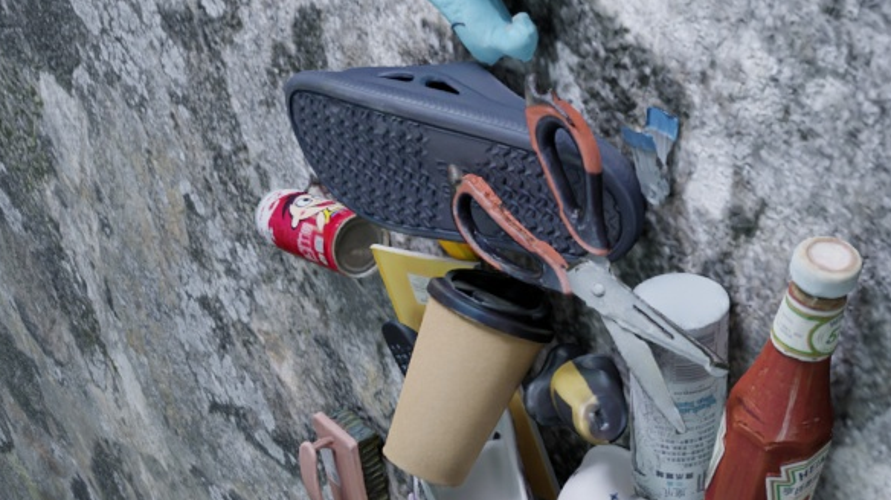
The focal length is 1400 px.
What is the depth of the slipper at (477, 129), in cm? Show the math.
Opposite edges: (292, 131), (636, 174)
Actual span across the line of sight ≈ 22.4 cm
Apparent span = sqrt((636 - 292)^2 + (174 - 131)^2) = 347 px
Depth = focal length * actual span / apparent span = 1400 * 22.4 / 347 = 90.4 cm
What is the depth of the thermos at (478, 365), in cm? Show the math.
Opposite edges: (500, 272), (443, 487)
Actual span across the line of sight ≈ 15.2 cm
Apparent span = sqrt((500 - 443)^2 + (487 - 272)^2) = 222 px
Depth = focal length * actual span / apparent span = 1400 * 15.2 / 222 = 95.9 cm
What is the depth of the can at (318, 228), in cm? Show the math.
Opposite edges: (255, 212), (375, 263)
Actual span across the line of sight ≈ 10.7 cm
Apparent span = sqrt((375 - 255)^2 + (263 - 212)^2) = 130 px
Depth = focal length * actual span / apparent span = 1400 * 10.7 / 130 = 115.2 cm
